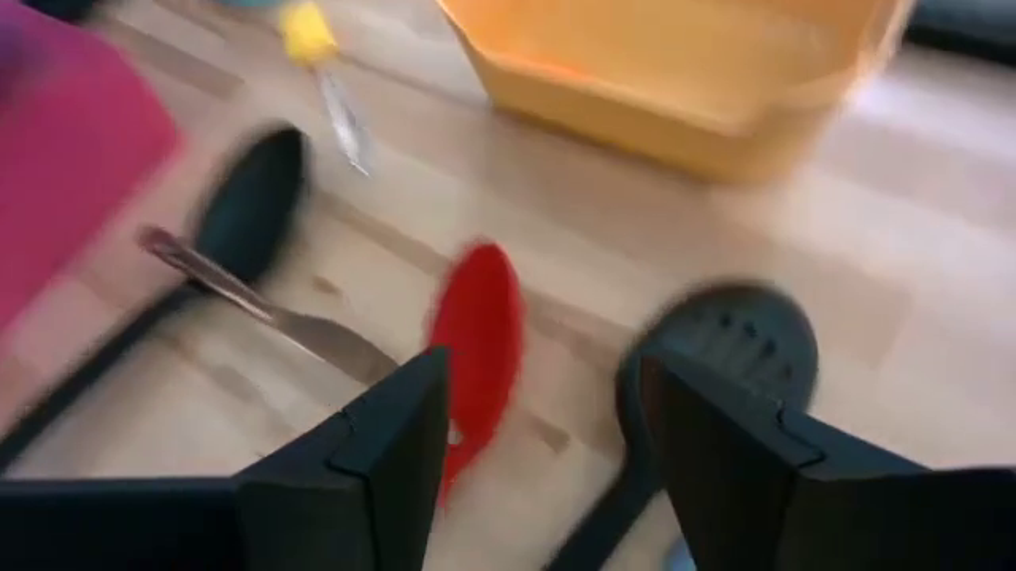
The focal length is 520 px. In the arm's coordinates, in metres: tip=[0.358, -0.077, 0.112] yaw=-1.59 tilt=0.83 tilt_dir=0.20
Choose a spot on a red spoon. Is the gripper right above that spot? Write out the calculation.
Red spoon: at (478, 318)
Where the gripper would land: (599, 452)
Error right in the image ≈ -0.041 m
Error up in the image ≈ 0.047 m
Image right, in the arm's axes = (cos(yaw), sin(yaw)) = (cos(-1.59), sin(-1.59)) = (-0.019, -1.000)
Image up, in the arm's axes = (-sin(yaw), cos(yaw)) = (1.000, -0.019)
Move = error right × image right + error up × image up = -0.041 × (-0.019, -1.000) + 0.047 × (1.000, -0.019) = (0.048, 0.040) m
Target = tip + move = (0.358, -0.077) + (0.048, 0.040) = (0.406, -0.037) m
Length of the move = √(0.048² + 0.040²) = 0.062 m
Lined up (within 0.02 m)? 0.062 ≥ 0.02, so no
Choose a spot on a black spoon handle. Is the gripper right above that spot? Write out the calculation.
Black spoon handle: at (594, 540)
Where the gripper would land: (599, 452)
Error right in the image ≈ -0.003 m
Error up in the image ≈ -0.034 m
Image right, in the arm's axes = (cos(yaw), sin(yaw)) = (cos(-1.59), sin(-1.59)) = (-0.019, -1.000)
Image up, in the arm's axes = (-sin(yaw), cos(yaw)) = (1.000, -0.019)
Move = error right × image right + error up × image up = -0.003 × (-0.019, -1.000) + (-0.034) × (1.000, -0.019) = (-0.034, 0.004) m
Target = tip + move = (0.358, -0.077) + (-0.034, 0.004) = (0.324, -0.073) m
Length of the move = √((-0.034)² + 0.004²) = 0.034 m
Lined up (within 0.02 m)? 0.034 ≥ 0.02, so no
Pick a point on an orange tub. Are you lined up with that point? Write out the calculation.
Orange tub: at (700, 81)
Where the gripper would land: (599, 452)
Error right in the image ≈ 0.071 m
Error up in the image ≈ 0.196 m
Image right, in the arm's axes = (cos(yaw), sin(yaw)) = (cos(-1.59), sin(-1.59)) = (-0.019, -1.000)
Image up, in the arm's axes = (-sin(yaw), cos(yaw)) = (1.000, -0.019)
Move = error right × image right + error up × image up = 0.071 × (-0.019, -1.000) + 0.196 × (1.000, -0.019) = (0.195, -0.075) m
Target = tip + move = (0.358, -0.077) + (0.195, -0.075) = (0.553, -0.152) m
Length of the move = √(0.195² + (-0.075)²) = 0.209 m
Lined up (within 0.02 m)? 0.209 ≥ 0.02, so no
